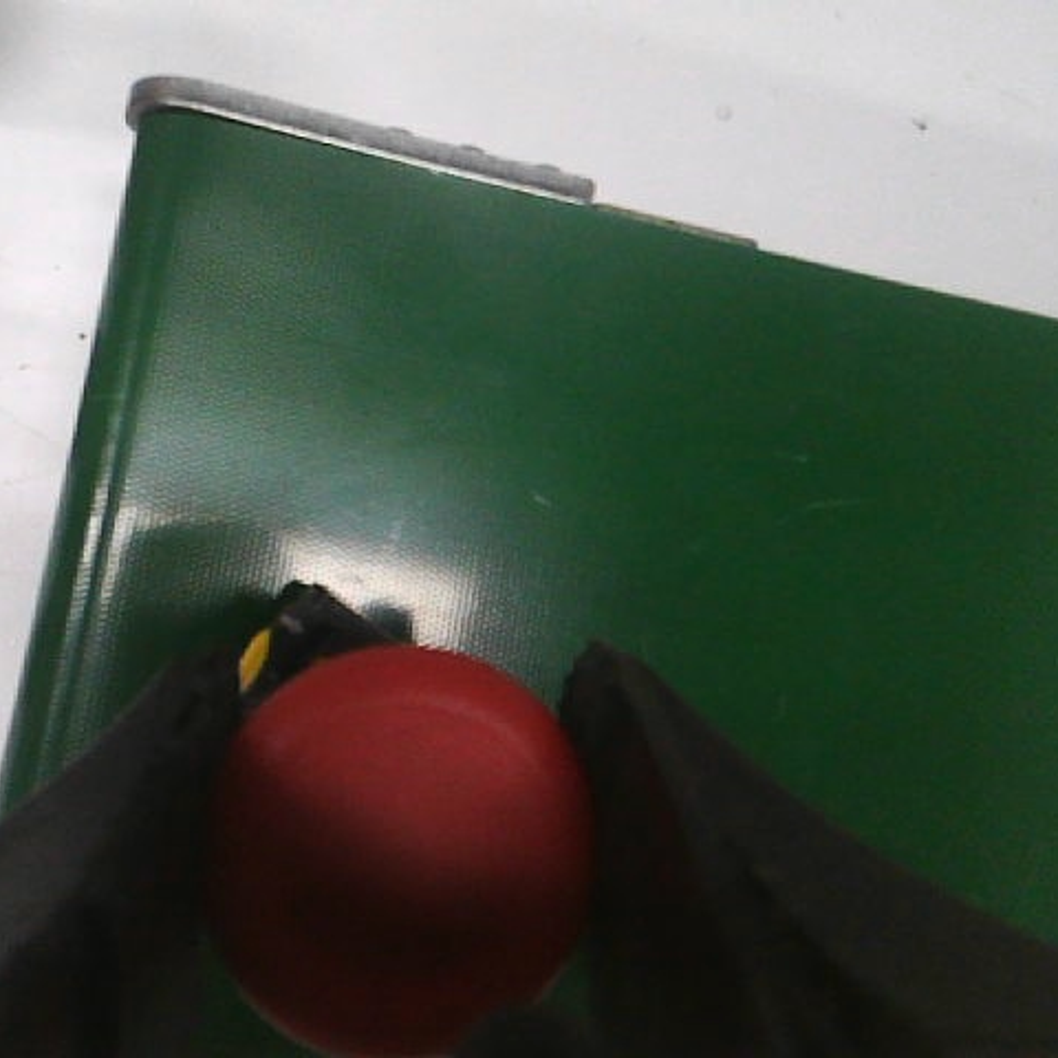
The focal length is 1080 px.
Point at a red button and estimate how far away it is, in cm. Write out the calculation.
Pixel: (397, 880)
Edge pixels: (212, 850), (589, 850)
Size in the image = 589 − 212 = 377 px
Real size ≈ 3.6 cm
Depth = focal length × real size / size in the image = 1080 × 3.6 / 377 = 10.3 cm
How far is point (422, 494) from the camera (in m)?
0.185
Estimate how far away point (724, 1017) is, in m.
0.071
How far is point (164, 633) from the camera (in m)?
0.175
